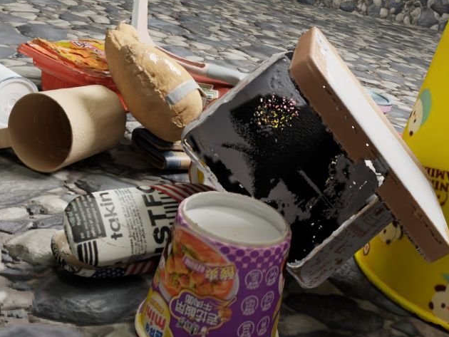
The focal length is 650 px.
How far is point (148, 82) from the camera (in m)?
0.746
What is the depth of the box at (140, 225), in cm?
56.5
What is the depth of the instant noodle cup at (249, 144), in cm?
67.8
